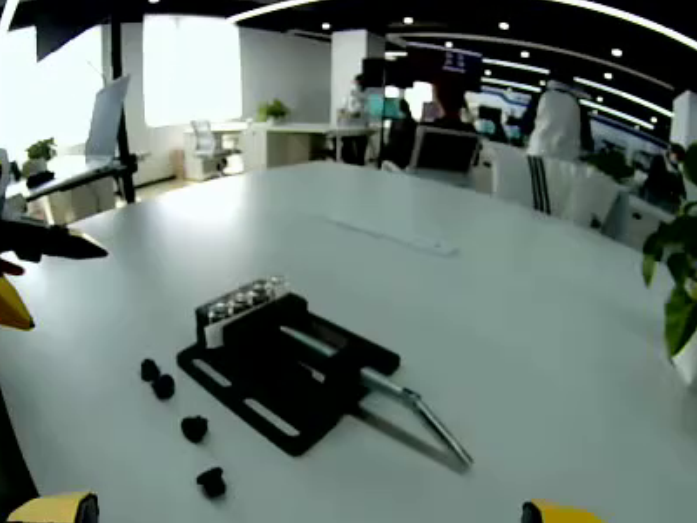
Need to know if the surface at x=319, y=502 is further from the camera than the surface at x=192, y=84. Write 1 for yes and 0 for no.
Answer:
0
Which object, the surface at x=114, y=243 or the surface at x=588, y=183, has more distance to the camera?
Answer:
The surface at x=588, y=183.
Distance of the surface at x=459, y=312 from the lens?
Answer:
421 mm.
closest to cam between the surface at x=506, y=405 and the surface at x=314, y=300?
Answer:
The surface at x=506, y=405.
